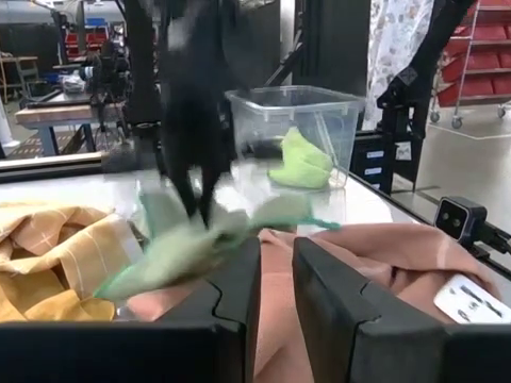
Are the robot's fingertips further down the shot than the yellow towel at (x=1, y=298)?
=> No.
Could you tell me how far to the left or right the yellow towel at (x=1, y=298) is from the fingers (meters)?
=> 0.24m left.
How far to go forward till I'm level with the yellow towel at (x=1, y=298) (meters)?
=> 0.17m.
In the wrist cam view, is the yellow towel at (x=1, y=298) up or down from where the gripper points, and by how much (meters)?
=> 0.14m down.
